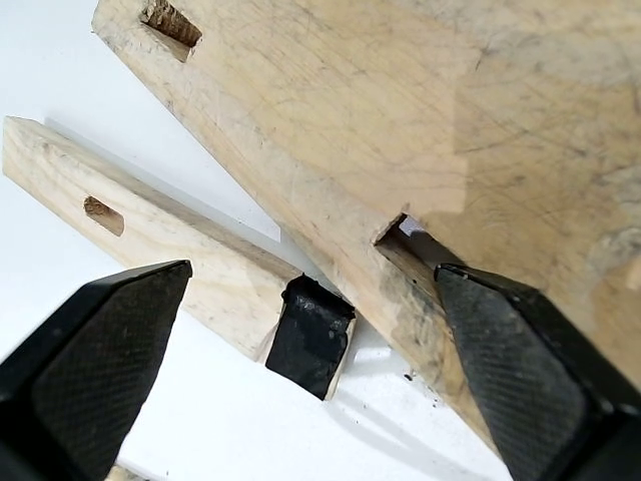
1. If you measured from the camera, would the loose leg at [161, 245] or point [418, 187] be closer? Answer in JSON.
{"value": "point [418, 187]"}
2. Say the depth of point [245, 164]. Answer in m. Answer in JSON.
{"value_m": 0.118}
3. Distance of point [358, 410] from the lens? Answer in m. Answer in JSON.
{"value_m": 0.125}
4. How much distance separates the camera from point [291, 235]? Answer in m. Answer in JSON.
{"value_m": 0.113}
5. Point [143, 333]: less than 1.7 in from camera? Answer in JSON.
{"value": false}
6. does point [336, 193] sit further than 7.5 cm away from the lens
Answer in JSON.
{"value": true}
